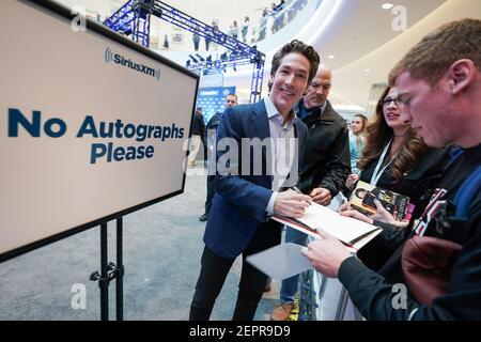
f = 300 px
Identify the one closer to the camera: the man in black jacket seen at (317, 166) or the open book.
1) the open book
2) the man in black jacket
1
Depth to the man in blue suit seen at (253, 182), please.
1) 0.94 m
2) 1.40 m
2
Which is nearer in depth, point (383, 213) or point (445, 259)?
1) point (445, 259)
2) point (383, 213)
1
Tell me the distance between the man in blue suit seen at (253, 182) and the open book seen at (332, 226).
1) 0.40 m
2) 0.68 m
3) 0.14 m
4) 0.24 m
1
